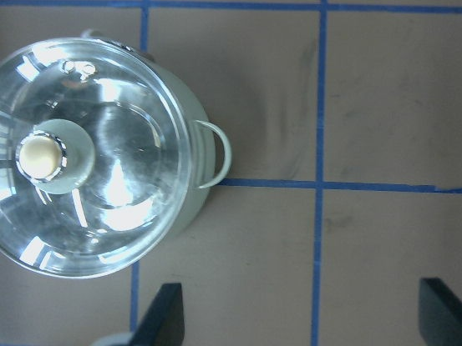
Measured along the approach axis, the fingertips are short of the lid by 24.1 centimetres.
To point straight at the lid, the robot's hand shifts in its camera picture up.
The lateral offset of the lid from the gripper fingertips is 19.1 centimetres left.
